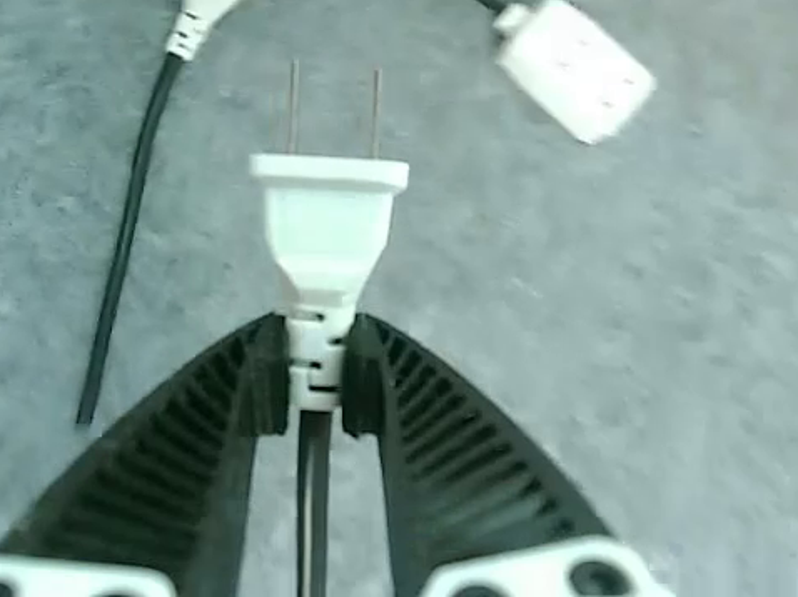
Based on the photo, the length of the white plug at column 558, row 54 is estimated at 0.061 m.
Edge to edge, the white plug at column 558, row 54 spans 0.034 m.
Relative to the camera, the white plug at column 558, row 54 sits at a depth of 0.279 m.
